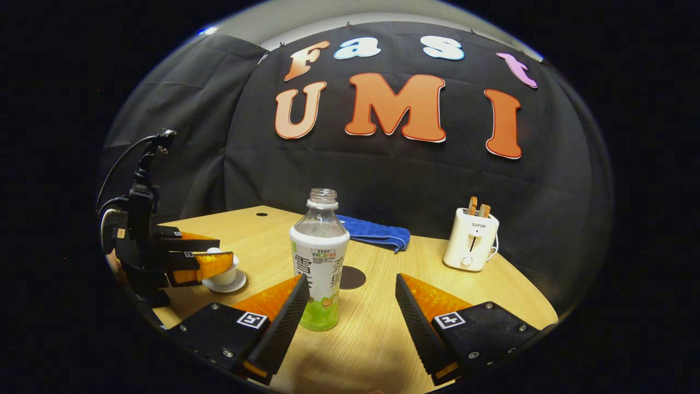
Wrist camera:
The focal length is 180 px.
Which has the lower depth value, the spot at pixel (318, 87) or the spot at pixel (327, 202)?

spot at pixel (327, 202)

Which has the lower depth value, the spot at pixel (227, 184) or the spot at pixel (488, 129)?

spot at pixel (488, 129)

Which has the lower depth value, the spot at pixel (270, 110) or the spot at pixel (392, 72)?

spot at pixel (392, 72)

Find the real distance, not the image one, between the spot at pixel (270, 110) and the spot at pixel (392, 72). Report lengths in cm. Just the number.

56.4

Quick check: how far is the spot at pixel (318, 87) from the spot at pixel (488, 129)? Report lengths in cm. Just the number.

66.5

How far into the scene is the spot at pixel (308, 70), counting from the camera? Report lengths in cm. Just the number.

57.3

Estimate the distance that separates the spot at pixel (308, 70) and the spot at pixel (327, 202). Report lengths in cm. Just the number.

81.8

